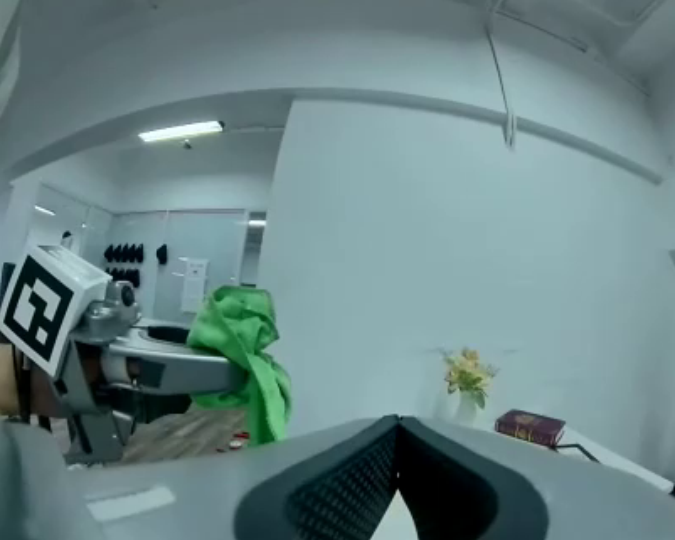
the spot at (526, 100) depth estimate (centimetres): 92
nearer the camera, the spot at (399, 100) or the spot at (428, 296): spot at (428, 296)
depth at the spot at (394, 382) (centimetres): 84
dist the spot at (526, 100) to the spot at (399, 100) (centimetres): 64
